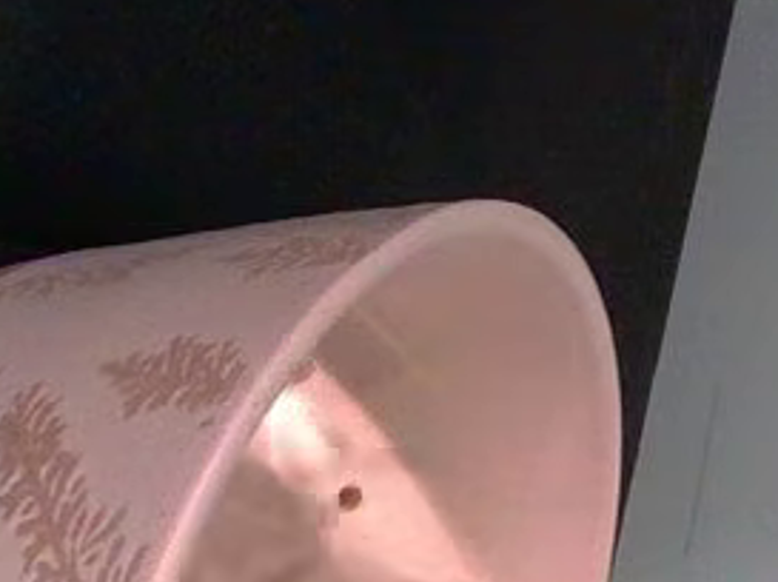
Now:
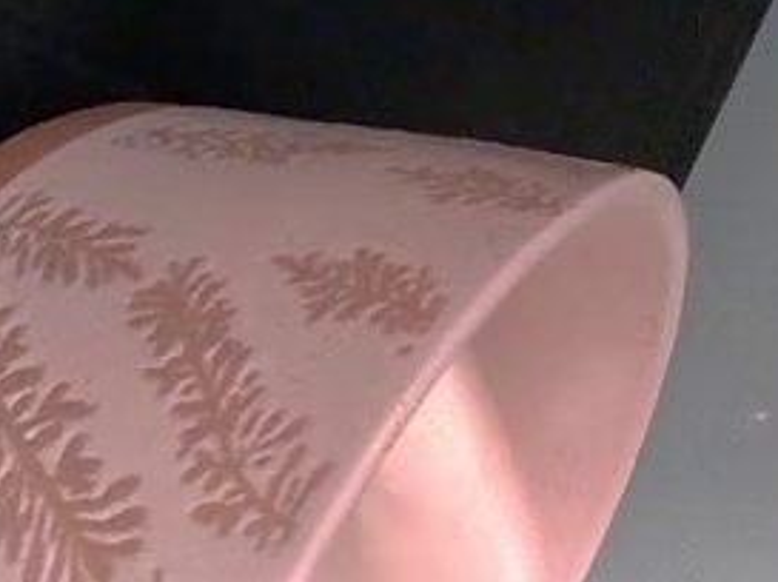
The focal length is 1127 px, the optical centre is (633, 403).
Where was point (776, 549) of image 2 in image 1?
out of view
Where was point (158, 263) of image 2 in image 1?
[5, 399]
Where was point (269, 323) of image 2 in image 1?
[93, 428]
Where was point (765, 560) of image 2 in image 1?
out of view
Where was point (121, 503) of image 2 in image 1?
out of view
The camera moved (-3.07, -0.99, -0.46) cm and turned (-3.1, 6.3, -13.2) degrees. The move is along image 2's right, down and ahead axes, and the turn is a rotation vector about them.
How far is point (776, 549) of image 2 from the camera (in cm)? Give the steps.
In image 1: out of view, so can't triangulate
Depth by eye ≈ 74.4 cm
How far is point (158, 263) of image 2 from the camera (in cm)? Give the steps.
In image 1: (5, 399)
Lens distortion: small
With the camera's turn undone = (5, 399) rotated by (3.1, -6.3, 13.2) degrees = (-145, 167)
Shift in x = -145 - 158 = -303 px
Pixels from centre = -145 - 633 = -778 px
Depth = (focal length · move right - pixels from centre · move ahead) / shift = (1127 · (-3.07) - (-778) · (-0.46)) / (-303) = (-3459.89 - 357.88) / (-303) = -3817.77 / (-303) = 12.6 cm
